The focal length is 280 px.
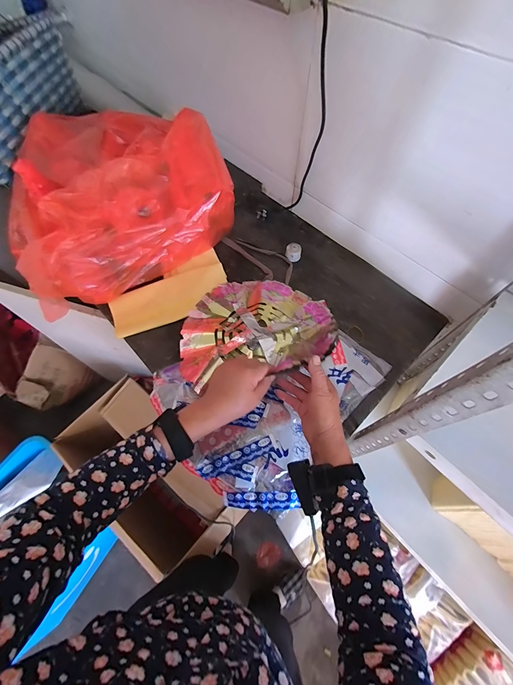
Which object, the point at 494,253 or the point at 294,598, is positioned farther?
the point at 294,598

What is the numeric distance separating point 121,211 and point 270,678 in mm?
681

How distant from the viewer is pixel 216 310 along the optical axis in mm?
607

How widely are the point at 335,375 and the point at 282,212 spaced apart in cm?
47.8

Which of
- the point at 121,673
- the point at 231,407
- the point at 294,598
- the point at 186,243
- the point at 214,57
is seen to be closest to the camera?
the point at 121,673

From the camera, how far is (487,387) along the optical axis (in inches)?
8.92

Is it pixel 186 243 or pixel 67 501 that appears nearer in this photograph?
pixel 67 501

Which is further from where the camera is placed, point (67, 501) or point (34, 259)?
point (34, 259)

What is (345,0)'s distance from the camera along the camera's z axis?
0.438 m

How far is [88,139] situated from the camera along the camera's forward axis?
0.624 m

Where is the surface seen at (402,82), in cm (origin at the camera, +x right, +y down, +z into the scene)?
(24.3, -43.1, 46.5)

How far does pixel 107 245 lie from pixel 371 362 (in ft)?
1.788

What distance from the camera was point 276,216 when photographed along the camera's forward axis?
0.753 m

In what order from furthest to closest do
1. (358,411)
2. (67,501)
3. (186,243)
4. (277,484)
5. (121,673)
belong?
(186,243) > (358,411) > (277,484) > (67,501) > (121,673)

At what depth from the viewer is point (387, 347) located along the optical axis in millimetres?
584

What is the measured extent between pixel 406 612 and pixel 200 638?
201 mm

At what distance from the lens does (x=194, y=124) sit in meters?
0.554

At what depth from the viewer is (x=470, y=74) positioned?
40.7 centimetres

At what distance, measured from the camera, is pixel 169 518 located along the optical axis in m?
0.983

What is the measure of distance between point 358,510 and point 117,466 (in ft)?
0.948

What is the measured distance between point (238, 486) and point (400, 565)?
551 mm

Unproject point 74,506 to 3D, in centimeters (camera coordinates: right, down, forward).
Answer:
(-19.7, 17.7, 30.3)

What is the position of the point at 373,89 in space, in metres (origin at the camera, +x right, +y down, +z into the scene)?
(0.206, -0.445, 0.494)
